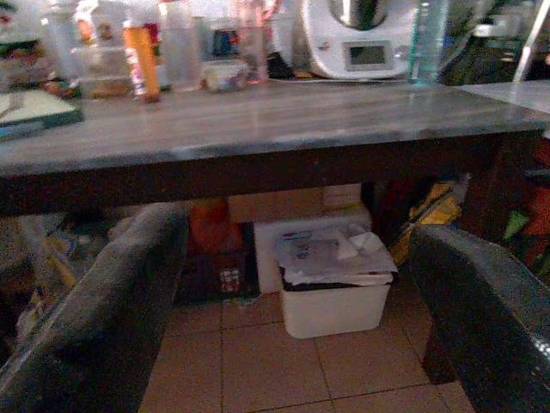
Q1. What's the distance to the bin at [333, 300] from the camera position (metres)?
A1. The bin at [333, 300] sits about 0.977 m away.

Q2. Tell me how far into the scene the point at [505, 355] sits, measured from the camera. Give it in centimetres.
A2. I'd say 6.4 cm.

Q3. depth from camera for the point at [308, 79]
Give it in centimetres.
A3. 95.1 cm or so.

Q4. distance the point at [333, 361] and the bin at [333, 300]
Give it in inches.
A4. I'd say 7.2 in.

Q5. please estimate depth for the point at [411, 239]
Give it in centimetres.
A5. Around 10.8 cm.

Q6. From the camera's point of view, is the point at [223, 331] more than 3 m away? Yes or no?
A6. no

